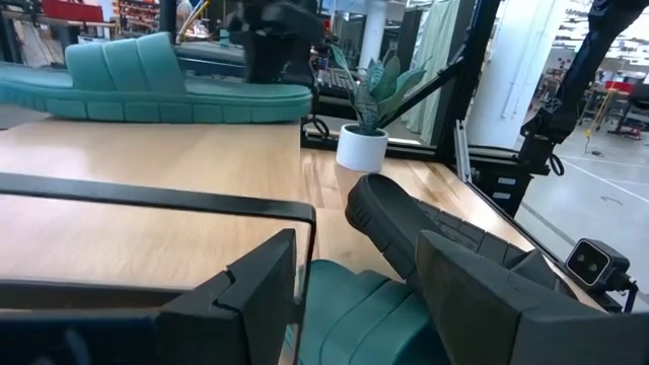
Is the black slide located at (388, 216) still farther away than 190 millimeters along the line the tool tip is pointing? Answer: Nope
How much do the fingers need to go left or right to get in line with the black slide located at (388, 216)? Answer: Roughly 37 millimeters right.
Estimate the sideways and vertical offset of the teal slide located at (138, 97) from the gripper's line of sight. Answer: Needs 168 millimeters left and 31 millimeters up to point at the teal slide located at (138, 97).
What's the camera's distance to the teal slide located at (138, 97)? Answer: Somewhere near 271 millimeters.
